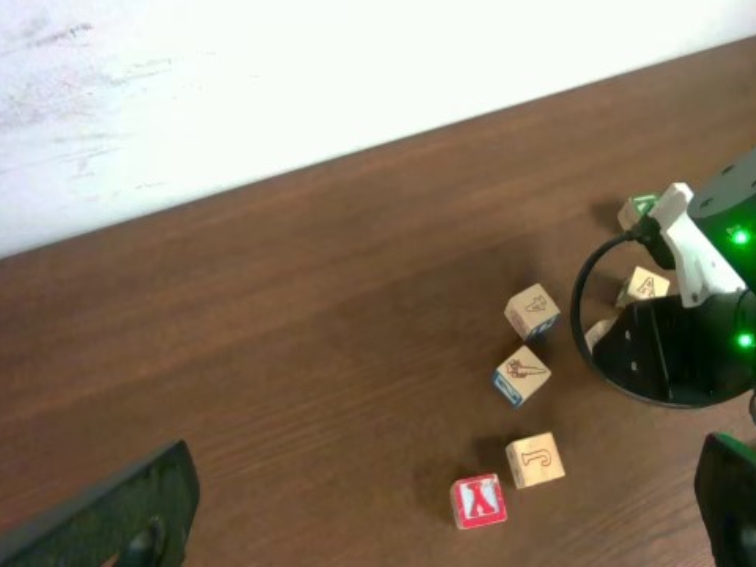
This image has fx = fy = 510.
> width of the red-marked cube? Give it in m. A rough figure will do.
I'd estimate 0.03 metres.
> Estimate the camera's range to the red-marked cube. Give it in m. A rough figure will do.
It's roughly 0.34 metres from the lens.
